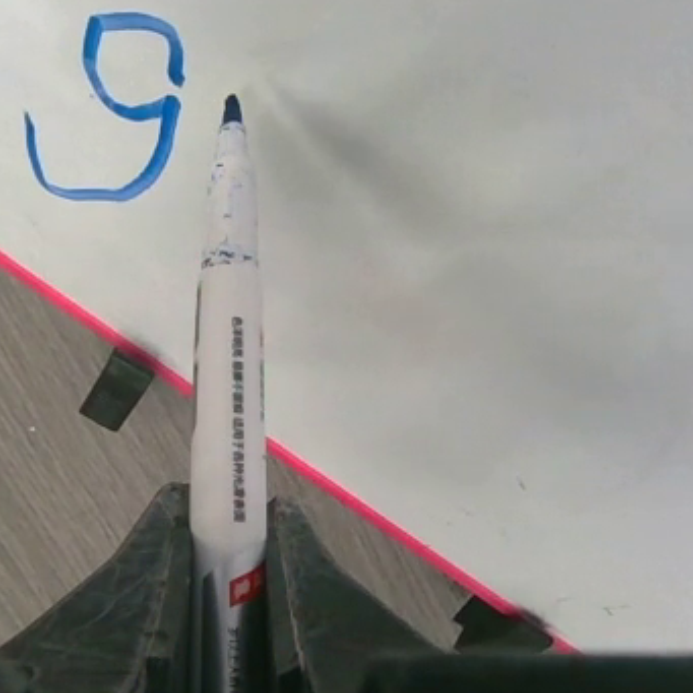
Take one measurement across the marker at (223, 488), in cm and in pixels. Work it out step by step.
Physical size ≈ 1.0 cm
Edges: (190, 488), (265, 488)
Size in the image = 265 - 190 = 75 px
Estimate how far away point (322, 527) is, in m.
0.299
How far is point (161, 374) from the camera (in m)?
0.257
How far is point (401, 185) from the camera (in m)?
0.161
